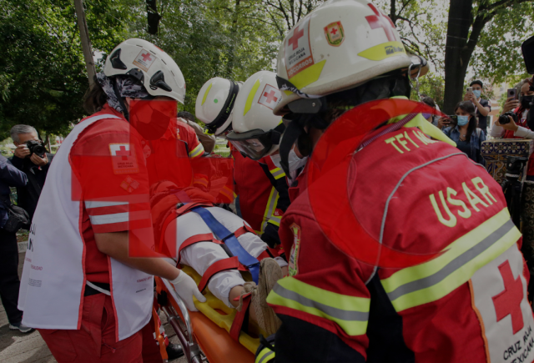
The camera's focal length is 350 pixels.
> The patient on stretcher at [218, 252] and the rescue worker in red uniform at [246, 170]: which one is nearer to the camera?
The patient on stretcher
